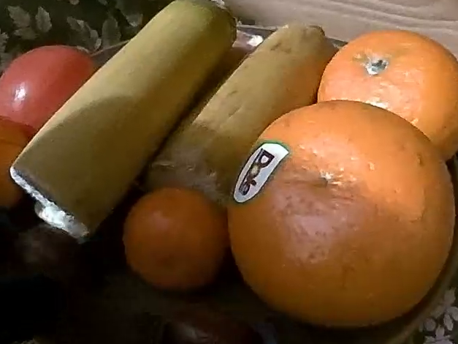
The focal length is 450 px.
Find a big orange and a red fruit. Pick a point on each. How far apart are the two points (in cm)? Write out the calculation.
Big orange: pixel (343, 201), depth ~ 10.3 cm
Red fruit: pixel (43, 79), depth ~ 15.2 cm
Offset in the image plane ~ 10.3 cm
Depth offset = 15.2 - 10.3 = 4.9 cm
Distance = sqrt(offset in the image plane**2 + depth offset**2) = sqrt(10.3**2 + 4.9**2) = 11.4 cm
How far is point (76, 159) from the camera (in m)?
0.126
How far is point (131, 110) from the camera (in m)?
0.138
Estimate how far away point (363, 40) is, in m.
0.159
